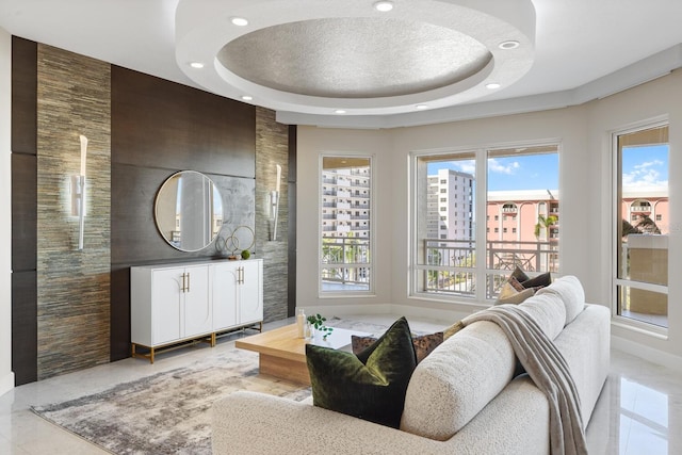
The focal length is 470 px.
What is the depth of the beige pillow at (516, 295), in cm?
322.9
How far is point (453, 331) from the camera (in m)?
2.229
